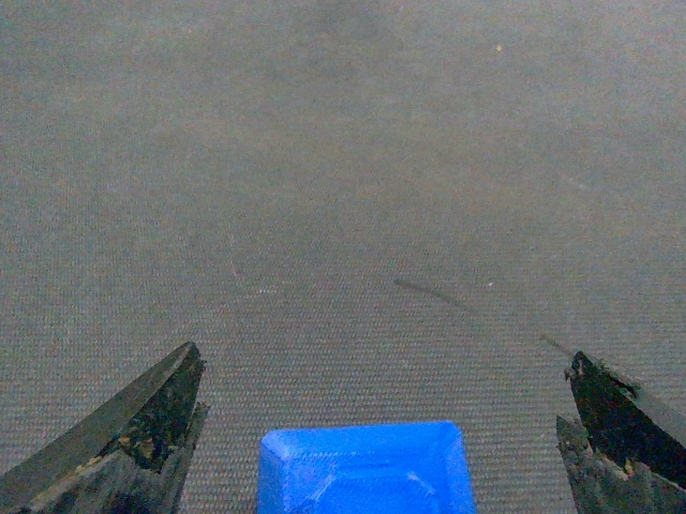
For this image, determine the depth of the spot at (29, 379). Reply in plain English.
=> Seen from the camera, the spot at (29, 379) lies at a depth of 170 mm.
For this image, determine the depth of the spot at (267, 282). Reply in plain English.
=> Seen from the camera, the spot at (267, 282) lies at a depth of 202 mm.
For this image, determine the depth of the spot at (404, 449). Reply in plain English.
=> Seen from the camera, the spot at (404, 449) lies at a depth of 91 mm.
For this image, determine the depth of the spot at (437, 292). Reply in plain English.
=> Seen from the camera, the spot at (437, 292) lies at a depth of 204 mm.
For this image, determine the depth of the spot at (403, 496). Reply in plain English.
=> Seen from the camera, the spot at (403, 496) lies at a depth of 87 mm.
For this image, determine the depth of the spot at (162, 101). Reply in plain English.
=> Seen from the camera, the spot at (162, 101) lies at a depth of 288 mm.
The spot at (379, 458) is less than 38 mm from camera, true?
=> No
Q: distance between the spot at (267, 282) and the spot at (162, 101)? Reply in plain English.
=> The direct distance between the spot at (267, 282) and the spot at (162, 101) works out to 171 mm.
